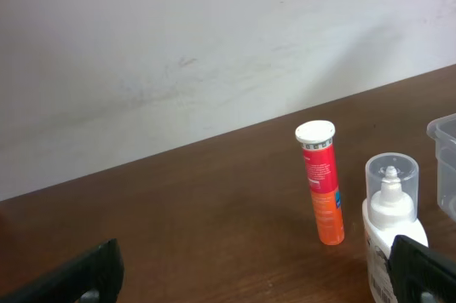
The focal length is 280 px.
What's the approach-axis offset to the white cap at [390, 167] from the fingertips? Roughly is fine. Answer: 8 cm
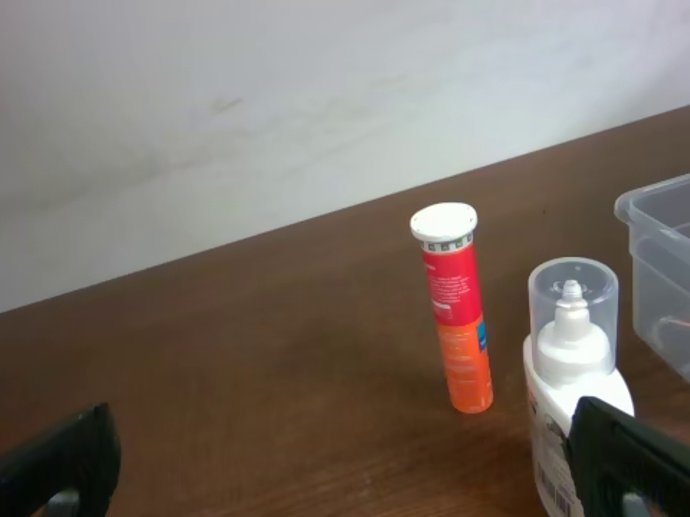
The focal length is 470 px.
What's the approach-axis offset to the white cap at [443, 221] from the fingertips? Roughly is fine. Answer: 15 cm
